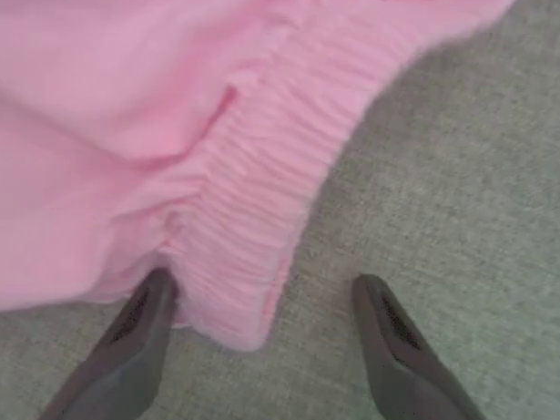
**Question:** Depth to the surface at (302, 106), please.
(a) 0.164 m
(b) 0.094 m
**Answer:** b

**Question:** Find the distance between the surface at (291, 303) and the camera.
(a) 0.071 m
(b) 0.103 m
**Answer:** b

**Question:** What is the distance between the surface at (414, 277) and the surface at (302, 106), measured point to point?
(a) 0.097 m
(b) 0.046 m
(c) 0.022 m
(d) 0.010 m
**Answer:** b

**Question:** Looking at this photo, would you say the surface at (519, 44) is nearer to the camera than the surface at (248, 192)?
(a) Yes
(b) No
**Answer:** b

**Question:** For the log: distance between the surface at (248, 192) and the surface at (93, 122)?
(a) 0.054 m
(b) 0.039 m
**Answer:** b

